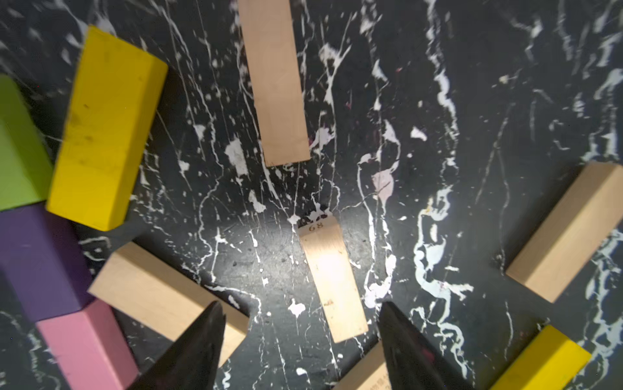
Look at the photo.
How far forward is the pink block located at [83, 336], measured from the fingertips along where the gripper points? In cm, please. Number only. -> 1.7
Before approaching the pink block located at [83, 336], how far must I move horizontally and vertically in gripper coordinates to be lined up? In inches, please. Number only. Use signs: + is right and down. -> (-5.2, 1.7)
